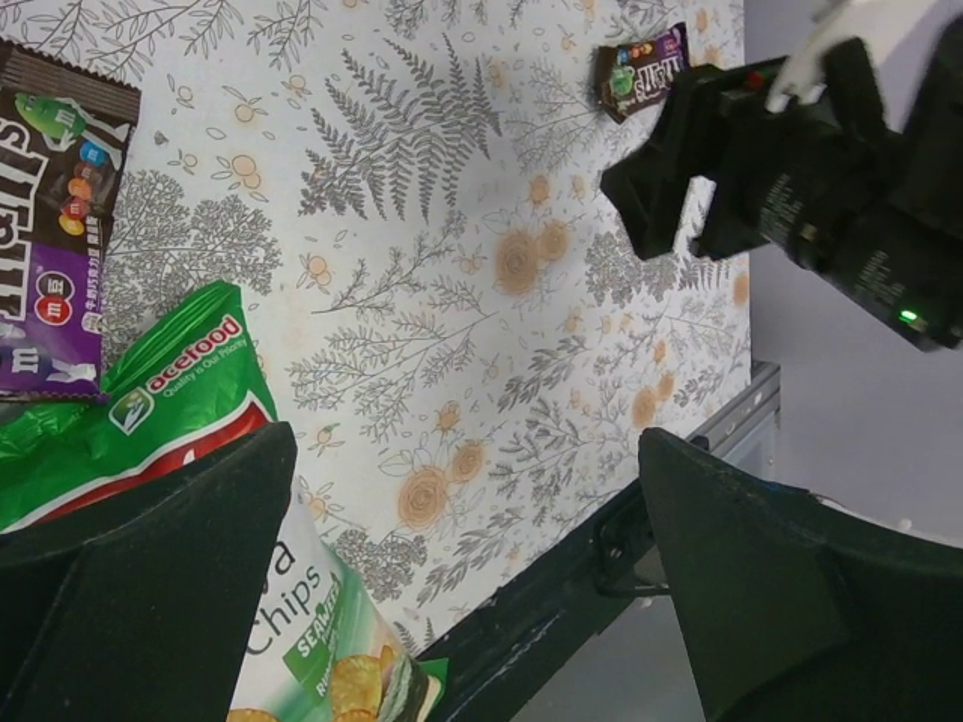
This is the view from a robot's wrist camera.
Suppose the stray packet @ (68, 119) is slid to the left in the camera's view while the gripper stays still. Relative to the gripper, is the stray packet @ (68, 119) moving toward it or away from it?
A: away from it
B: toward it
A
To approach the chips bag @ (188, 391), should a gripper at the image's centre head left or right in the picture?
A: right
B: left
B
